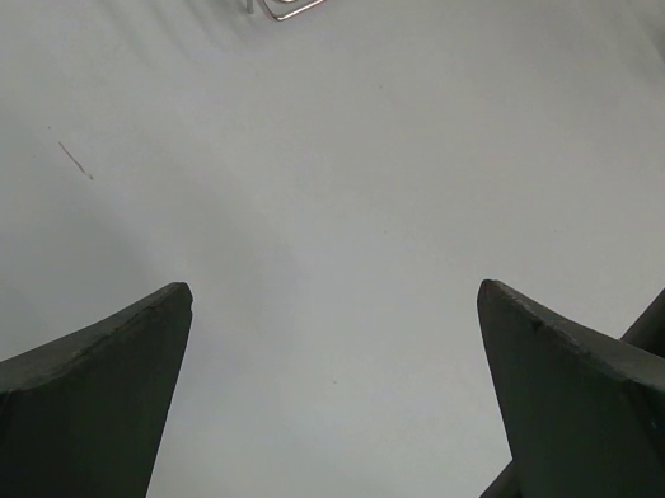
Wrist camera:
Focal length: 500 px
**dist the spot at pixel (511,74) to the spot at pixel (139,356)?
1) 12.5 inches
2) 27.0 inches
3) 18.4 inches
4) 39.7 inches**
1) 12.5 inches

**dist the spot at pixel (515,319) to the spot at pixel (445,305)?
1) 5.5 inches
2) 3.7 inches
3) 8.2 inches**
3) 8.2 inches

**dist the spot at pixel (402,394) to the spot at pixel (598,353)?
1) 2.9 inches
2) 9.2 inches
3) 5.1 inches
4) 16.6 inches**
2) 9.2 inches

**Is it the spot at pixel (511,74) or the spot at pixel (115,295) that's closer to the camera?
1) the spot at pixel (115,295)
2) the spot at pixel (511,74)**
1) the spot at pixel (115,295)

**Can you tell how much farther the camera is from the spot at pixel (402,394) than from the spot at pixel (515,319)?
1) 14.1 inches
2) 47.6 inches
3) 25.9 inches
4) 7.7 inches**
4) 7.7 inches

